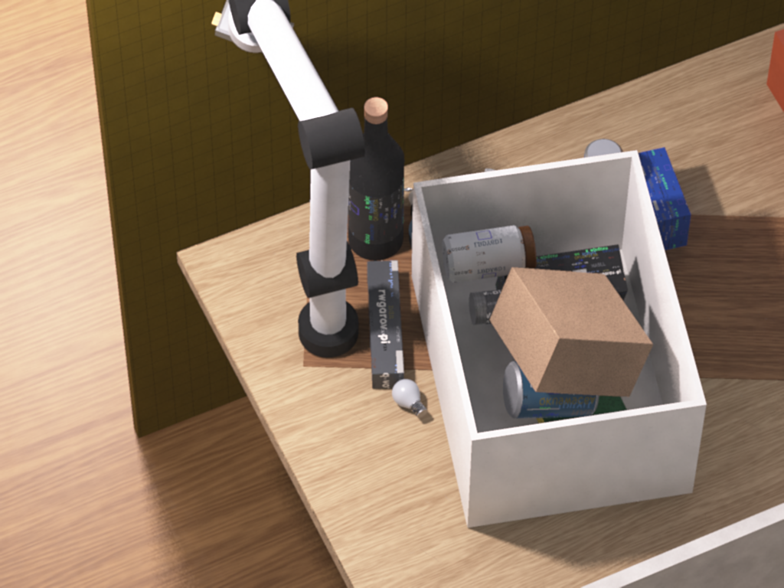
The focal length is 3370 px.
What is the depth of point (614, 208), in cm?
453.0
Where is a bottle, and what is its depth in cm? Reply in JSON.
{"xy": [377, 190], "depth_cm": 446.9}
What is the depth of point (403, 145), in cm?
510.4
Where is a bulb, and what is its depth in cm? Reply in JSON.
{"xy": [409, 396], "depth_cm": 445.2}
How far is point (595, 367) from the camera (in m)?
4.275
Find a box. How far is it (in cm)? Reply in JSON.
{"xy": [570, 332], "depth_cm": 424.2}
